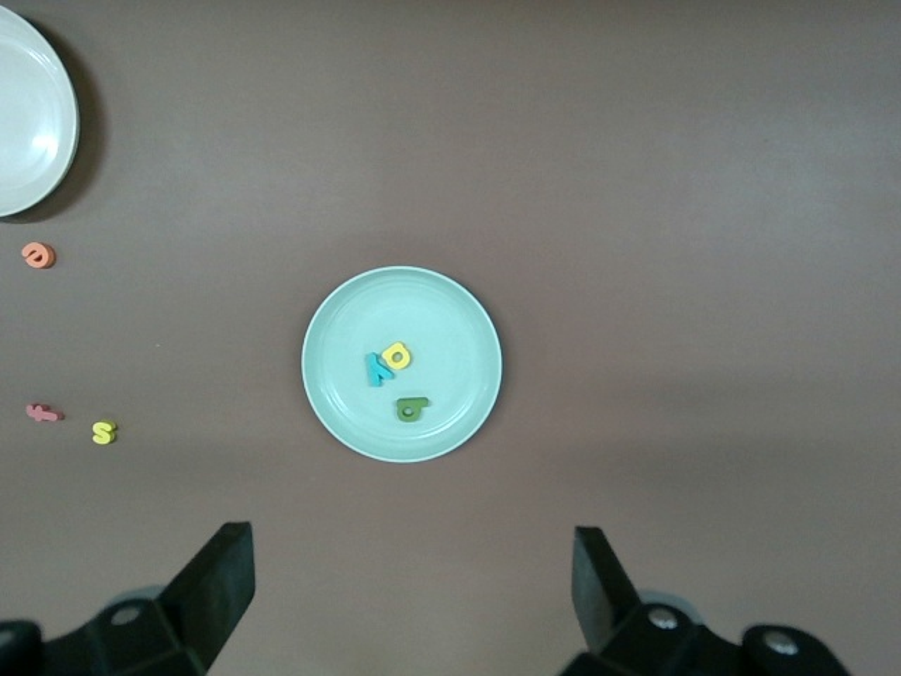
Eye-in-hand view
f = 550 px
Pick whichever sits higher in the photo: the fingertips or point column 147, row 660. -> The fingertips.
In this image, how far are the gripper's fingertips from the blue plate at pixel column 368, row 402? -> ~411 mm.
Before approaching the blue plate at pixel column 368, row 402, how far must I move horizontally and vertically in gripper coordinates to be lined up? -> Left by 75 mm, down by 51 mm.
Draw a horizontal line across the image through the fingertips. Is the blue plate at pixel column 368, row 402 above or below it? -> Above.
